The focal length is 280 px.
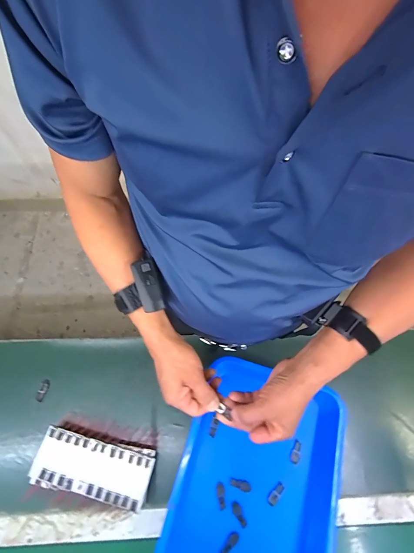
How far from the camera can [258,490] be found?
498mm

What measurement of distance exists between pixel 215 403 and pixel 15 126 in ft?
4.684

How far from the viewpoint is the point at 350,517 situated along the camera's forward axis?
49.0 centimetres

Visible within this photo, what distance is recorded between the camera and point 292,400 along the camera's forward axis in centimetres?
35.8

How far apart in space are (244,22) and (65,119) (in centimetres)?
16.7

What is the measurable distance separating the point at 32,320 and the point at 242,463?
1284 mm

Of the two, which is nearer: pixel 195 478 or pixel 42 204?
pixel 195 478

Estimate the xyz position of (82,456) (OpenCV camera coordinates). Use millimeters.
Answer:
(-218, 315, 485)

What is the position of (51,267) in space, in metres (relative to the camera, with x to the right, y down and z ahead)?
(-0.812, -0.047, 1.448)

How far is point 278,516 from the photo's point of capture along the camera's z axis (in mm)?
485

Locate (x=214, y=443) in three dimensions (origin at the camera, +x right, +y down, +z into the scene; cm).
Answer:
(1.4, 31.7, 52.7)

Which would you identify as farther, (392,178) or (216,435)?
(216,435)

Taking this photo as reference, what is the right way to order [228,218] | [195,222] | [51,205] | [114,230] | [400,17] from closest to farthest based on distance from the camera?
[400,17] → [228,218] → [195,222] → [114,230] → [51,205]

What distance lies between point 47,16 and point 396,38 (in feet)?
0.647

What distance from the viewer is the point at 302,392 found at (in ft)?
1.181

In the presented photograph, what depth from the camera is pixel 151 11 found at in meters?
0.151

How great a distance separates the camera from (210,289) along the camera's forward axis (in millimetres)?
328

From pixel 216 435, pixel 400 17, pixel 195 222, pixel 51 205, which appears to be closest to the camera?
pixel 400 17

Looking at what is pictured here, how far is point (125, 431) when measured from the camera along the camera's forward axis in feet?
1.721

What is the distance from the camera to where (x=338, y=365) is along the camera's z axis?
1.145 feet

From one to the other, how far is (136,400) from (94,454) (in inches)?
4.26

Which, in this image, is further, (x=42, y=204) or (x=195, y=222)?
(x=42, y=204)
